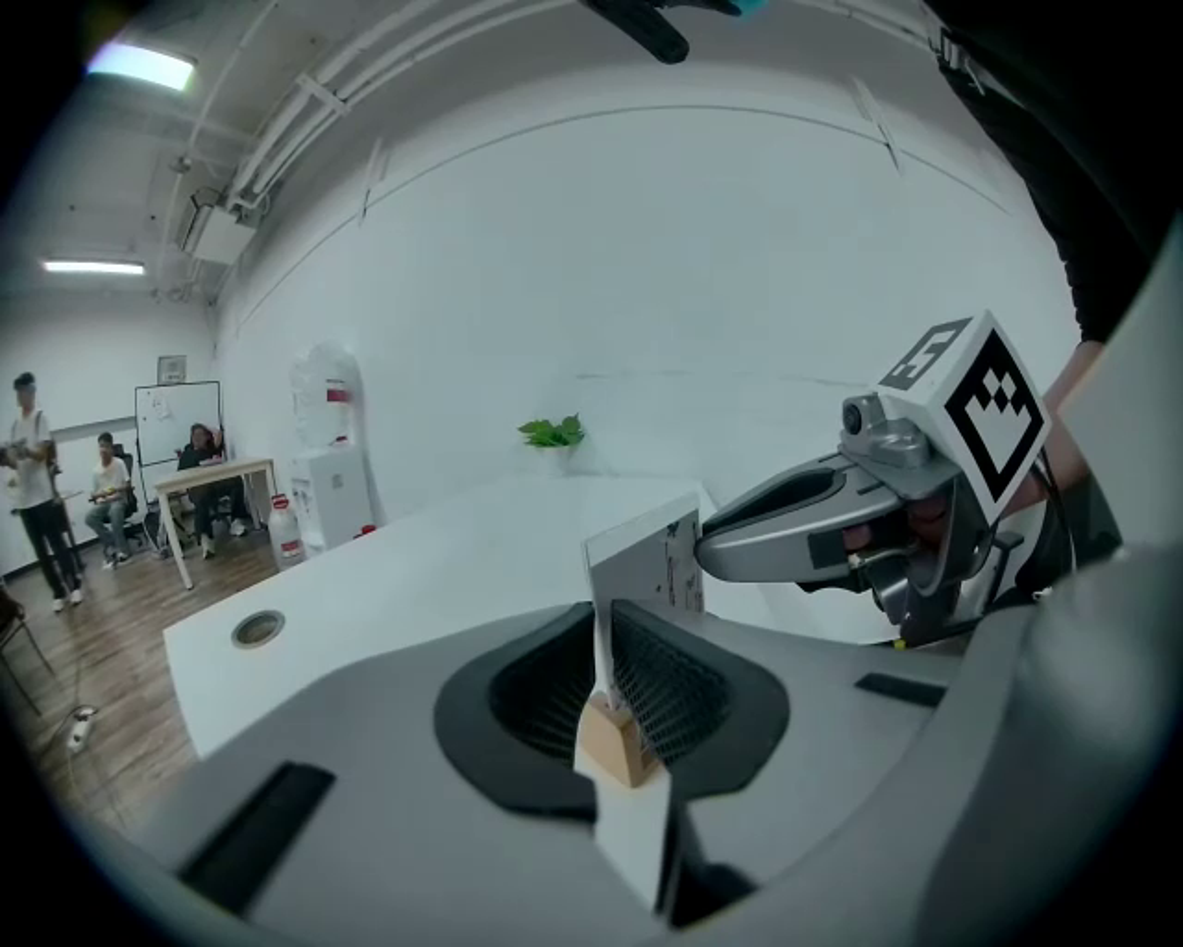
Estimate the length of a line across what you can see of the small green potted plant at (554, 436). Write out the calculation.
Actual span ≈ 15.3 cm
Edges: (540, 450), (577, 416)
Span in pixels = √((577 - 540)² + (450 - 416)²) = 50 px
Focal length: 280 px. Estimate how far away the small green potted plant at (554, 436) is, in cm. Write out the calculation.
Depth = focal length · actual span / span in pixels = 280 · 15.3 / 50 = 85.7 cm
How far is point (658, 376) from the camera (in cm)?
76.7
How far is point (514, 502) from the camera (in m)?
0.595
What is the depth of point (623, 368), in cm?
78.3
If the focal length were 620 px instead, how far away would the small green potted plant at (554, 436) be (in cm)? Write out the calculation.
Depth = focal length · actual span / span in pixels = 620 · 15.3 / 50 = 189.7 cm
